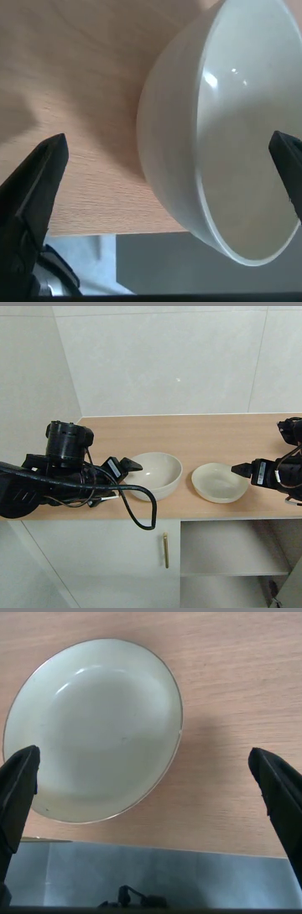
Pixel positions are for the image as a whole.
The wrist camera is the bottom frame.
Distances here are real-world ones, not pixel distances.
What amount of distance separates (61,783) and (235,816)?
0.420 feet

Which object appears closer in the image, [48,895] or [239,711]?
[239,711]

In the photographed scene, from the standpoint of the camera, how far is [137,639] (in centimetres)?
25.1

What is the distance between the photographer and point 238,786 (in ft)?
0.60

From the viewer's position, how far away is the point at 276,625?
219 mm

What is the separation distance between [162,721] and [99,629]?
0.13m

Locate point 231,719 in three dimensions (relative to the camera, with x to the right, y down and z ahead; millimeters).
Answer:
(57, -31, 201)

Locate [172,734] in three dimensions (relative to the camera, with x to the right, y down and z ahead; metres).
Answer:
(0.015, -0.021, 0.199)

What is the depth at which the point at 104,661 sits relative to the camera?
0.24 meters

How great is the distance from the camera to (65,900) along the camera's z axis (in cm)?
92.9

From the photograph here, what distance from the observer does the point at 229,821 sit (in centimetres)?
18.0

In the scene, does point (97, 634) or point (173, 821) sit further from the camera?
point (97, 634)

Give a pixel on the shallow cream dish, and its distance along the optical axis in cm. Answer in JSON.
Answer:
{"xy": [97, 729], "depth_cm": 22.3}

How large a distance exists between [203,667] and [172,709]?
0.149 feet

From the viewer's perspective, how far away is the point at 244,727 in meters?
0.20

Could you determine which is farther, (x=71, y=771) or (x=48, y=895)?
(x=48, y=895)

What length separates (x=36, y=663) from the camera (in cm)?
27.7

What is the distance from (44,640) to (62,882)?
89.0 cm
